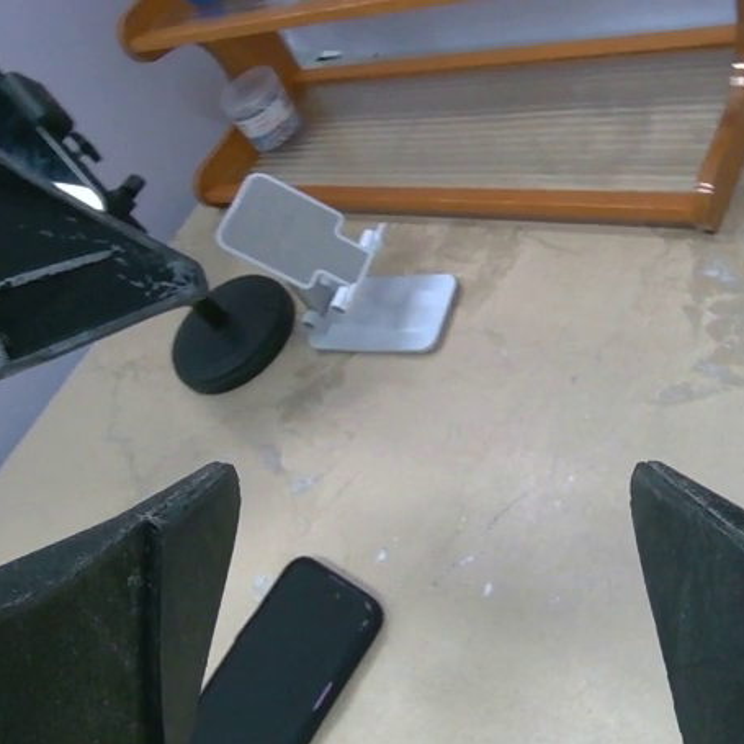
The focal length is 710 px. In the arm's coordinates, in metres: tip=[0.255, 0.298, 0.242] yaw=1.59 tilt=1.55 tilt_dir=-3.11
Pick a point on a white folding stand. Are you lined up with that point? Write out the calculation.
White folding stand: pixel (373, 311)
Going straight down, the gripper lands at: (643, 722)
Gap right in the picture: about -0.143 m
Gap up in the picture: about 0.293 m
Picture right, in the arm's axes = (cos(yaw), sin(yaw)) = (cos(1.59), sin(1.59)) = (-0.019, 1.000)
Picture up, in the arm's axes = (-sin(yaw), cos(yaw)) = (-1.000, -0.019)
Move = gap right * picture right + gap up * picture up = -0.143 * (-0.019, 1.000) + 0.293 * (-1.000, -0.019) = (-0.290, -0.149) m
Goal = tip + move = (0.255, 0.298) + (-0.290, -0.149) = (-0.035, 0.149) m
Length of the move = sqrt((-0.290)^2 + (-0.149)^2) = 0.326 m
Lined up (within 0.02 m)? 0.326 >= 0.02, so no
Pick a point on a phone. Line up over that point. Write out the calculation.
Phone: pixel (300, 646)
Going straight down, the gripper lands at: (643, 722)
Gap right in the picture: about -0.179 m
Gap up in the picture: about 0.053 m
Picture right, in the arm's axes = (cos(yaw), sin(yaw)) = (cos(1.59), sin(1.59)) = (-0.019, 1.000)
Picture up, in the arm's axes = (-sin(yaw), cos(yaw)) = (-1.000, -0.019)
Move = gap right * picture right + gap up * picture up = -0.179 * (-0.019, 1.000) + 0.053 * (-1.000, -0.019) = (-0.050, -0.180) m
Goal = tip + move = (0.255, 0.298) + (-0.050, -0.180) = (0.205, 0.118) m
Length of the move = sqrt((-0.050)^2 + (-0.180)^2) = 0.187 m
Lined up already (within 0.02 m)? 0.187 >= 0.02, so no
